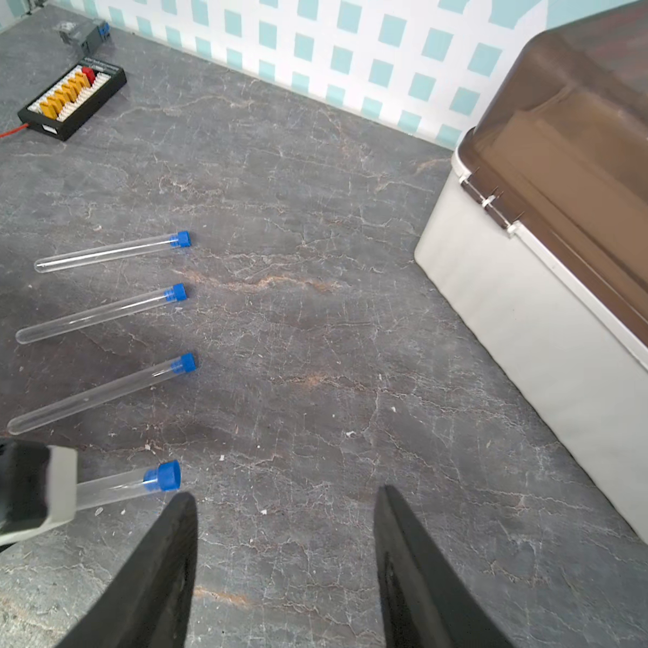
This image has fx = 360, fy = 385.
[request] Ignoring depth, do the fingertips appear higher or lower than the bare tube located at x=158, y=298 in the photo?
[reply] The fingertips are lower in the photo.
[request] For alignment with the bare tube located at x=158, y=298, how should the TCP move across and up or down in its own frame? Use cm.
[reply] Go 12.9 cm left and 6.5 cm down.
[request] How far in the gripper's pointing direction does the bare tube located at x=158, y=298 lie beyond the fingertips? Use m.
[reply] About 0.275 m, forward only.
